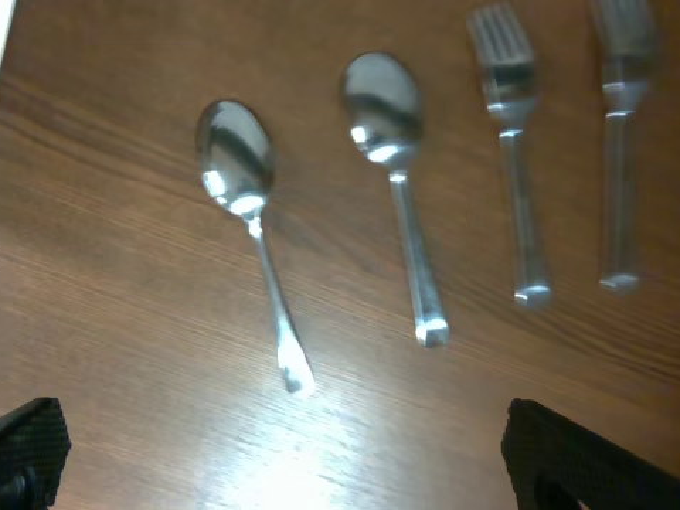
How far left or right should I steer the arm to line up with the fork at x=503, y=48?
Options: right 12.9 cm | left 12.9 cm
right 12.9 cm
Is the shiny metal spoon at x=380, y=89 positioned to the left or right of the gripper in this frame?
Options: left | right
right
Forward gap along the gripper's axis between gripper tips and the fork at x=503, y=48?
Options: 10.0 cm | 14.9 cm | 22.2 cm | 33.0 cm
22.2 cm
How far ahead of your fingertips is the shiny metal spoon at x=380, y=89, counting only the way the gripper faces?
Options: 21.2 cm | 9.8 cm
21.2 cm
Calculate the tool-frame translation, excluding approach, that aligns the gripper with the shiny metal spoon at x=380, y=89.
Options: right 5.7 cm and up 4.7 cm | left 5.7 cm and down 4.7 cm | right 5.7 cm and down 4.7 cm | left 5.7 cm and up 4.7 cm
right 5.7 cm and up 4.7 cm
